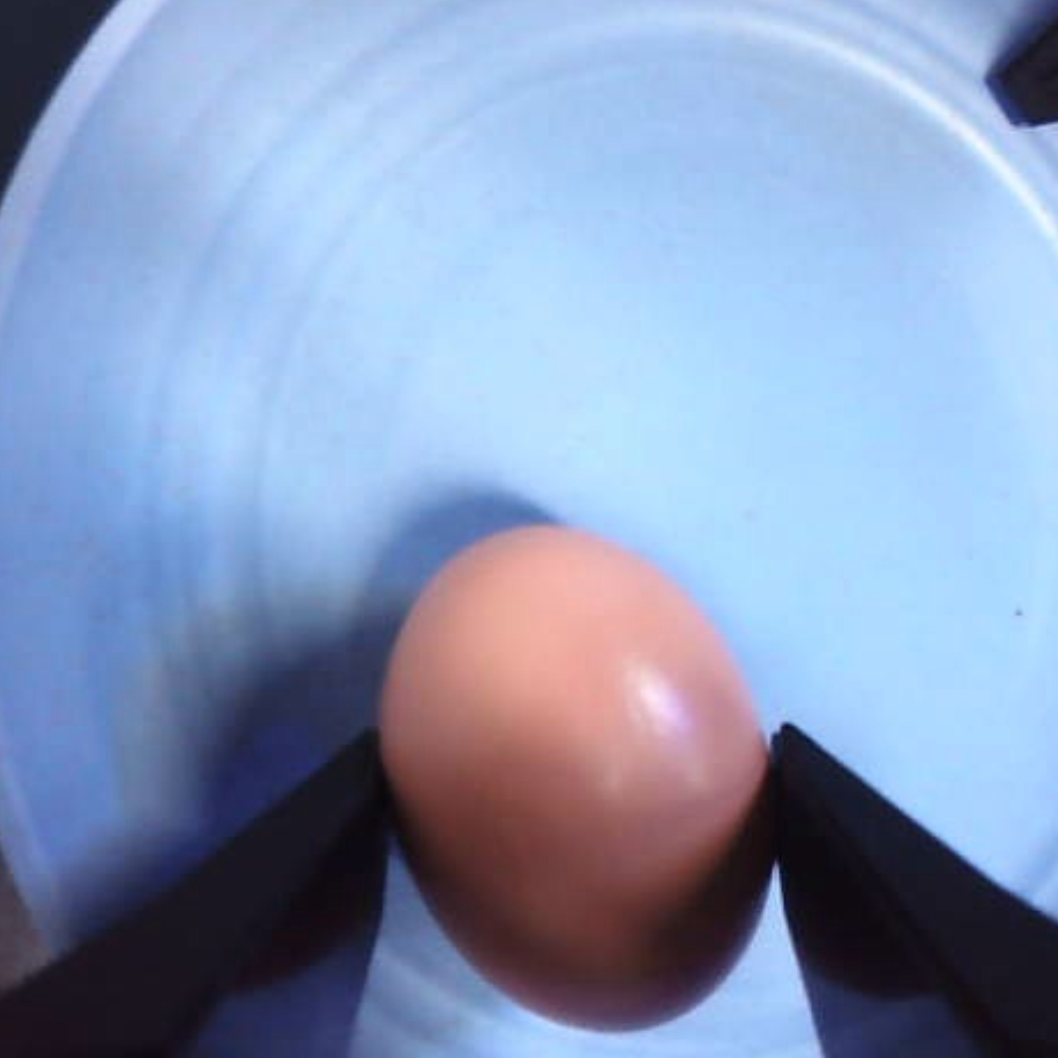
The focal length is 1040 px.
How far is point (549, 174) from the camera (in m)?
0.128
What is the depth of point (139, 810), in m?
0.108
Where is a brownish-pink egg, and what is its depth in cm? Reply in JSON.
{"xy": [575, 752], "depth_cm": 9.9}
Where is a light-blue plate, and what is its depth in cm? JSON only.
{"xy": [390, 257], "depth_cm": 12.5}
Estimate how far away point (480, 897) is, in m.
0.100
